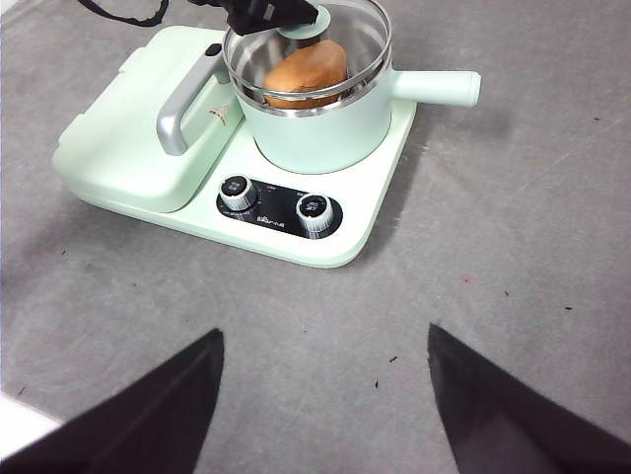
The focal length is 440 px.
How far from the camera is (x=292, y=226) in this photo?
1.392ft

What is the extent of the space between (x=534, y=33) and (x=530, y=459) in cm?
66.3

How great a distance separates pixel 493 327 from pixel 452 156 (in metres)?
0.205

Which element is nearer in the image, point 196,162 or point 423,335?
point 423,335

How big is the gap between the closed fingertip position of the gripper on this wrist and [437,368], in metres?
0.030

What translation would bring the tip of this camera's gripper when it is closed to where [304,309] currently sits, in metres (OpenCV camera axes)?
(-0.020, 0.044, 0.316)

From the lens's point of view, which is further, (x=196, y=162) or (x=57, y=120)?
(x=57, y=120)

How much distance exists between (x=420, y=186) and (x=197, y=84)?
25.9 cm

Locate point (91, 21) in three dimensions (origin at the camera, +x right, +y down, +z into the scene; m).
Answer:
(-0.415, -0.383, 0.797)

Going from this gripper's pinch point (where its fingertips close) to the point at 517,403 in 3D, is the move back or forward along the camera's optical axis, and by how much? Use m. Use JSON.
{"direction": "back", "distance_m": 0.042}

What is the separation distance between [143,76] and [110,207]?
163mm

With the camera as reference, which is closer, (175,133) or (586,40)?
(175,133)

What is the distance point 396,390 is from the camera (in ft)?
1.269

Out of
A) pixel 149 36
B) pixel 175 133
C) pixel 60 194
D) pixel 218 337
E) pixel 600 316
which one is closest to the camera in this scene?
pixel 218 337

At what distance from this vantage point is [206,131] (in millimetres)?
465

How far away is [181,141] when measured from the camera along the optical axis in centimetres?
44.3

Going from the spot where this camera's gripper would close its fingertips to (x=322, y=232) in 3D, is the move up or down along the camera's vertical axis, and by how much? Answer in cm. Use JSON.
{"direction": "up", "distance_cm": 3.2}

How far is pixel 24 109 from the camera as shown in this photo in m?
0.685

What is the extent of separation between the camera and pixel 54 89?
701mm

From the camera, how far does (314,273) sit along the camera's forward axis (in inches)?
18.09

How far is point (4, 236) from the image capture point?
21.73 inches

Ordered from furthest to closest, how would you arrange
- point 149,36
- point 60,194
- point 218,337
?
point 149,36 > point 60,194 > point 218,337

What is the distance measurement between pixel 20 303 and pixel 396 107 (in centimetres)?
46.9

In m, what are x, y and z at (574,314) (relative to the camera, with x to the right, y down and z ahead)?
(0.223, 0.070, 0.398)

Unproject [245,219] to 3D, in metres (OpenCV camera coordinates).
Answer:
(-0.076, -0.015, 0.437)

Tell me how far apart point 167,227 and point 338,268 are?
212mm

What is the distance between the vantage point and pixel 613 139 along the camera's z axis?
490mm
